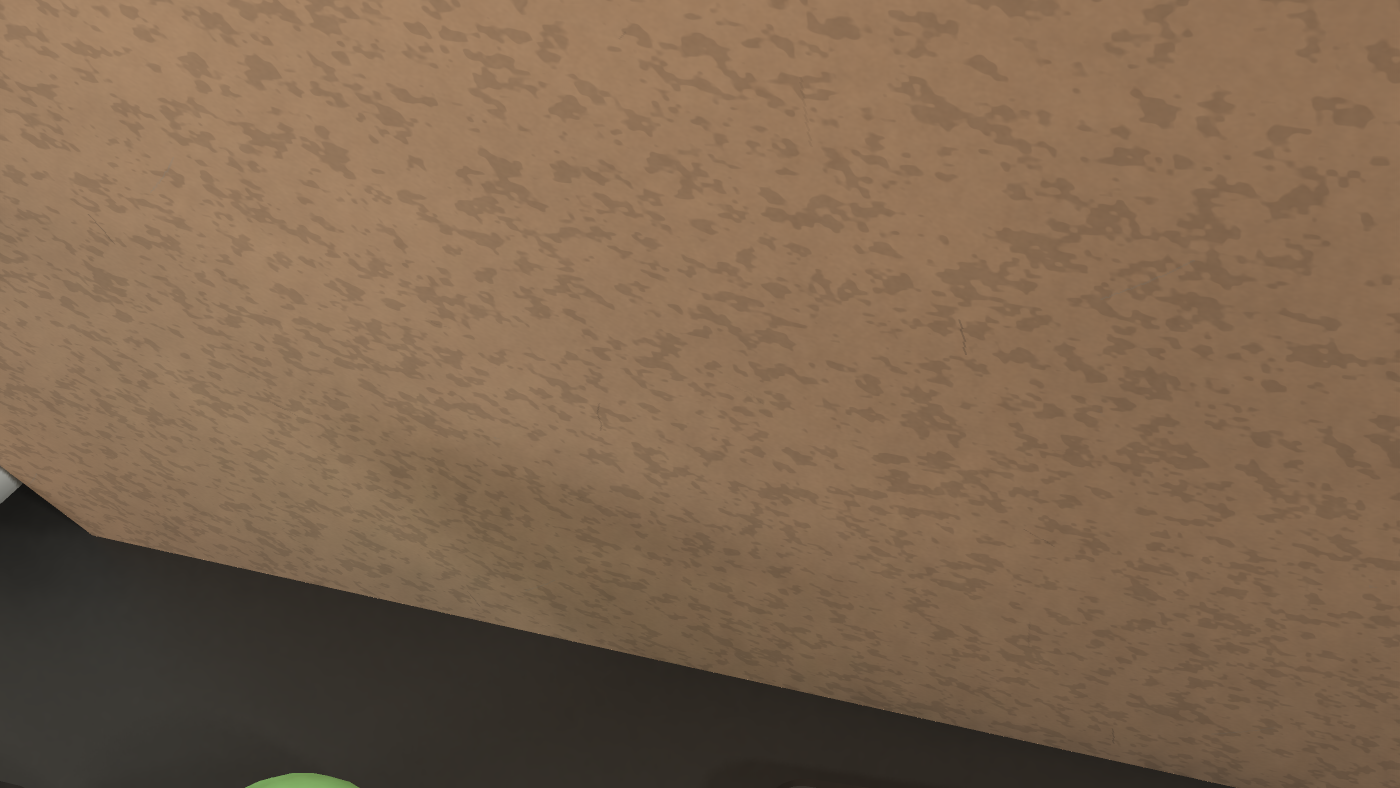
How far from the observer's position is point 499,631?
0.374 meters

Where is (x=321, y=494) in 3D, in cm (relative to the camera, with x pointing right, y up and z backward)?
(-6.9, -1.8, -33.7)

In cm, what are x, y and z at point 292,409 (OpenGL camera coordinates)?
(-6.7, -0.3, -30.1)

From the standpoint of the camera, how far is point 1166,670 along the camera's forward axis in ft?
0.901

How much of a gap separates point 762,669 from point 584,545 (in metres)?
0.050

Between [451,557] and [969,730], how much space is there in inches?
3.96

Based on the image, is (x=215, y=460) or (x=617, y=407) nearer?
(x=617, y=407)

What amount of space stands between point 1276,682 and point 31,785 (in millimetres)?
262

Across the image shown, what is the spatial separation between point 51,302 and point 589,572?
0.101m

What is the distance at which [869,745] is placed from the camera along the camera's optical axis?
0.336 metres

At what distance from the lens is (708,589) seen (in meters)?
0.312

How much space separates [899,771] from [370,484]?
0.353ft

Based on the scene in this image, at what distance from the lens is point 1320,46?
146 mm

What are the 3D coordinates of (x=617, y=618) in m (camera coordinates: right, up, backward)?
(-0.015, -0.042, -0.344)

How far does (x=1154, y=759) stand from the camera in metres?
0.313

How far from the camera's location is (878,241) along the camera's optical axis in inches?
7.63

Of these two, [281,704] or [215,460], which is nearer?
[215,460]

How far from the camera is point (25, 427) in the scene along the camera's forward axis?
362mm

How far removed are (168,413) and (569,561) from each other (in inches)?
2.97

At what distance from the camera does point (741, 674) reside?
13.74 inches

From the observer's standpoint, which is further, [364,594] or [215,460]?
[364,594]

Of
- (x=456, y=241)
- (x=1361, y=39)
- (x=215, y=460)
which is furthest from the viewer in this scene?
(x=215, y=460)

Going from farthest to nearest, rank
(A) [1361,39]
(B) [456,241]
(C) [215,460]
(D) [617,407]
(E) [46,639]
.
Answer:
(E) [46,639] > (C) [215,460] > (D) [617,407] > (B) [456,241] > (A) [1361,39]
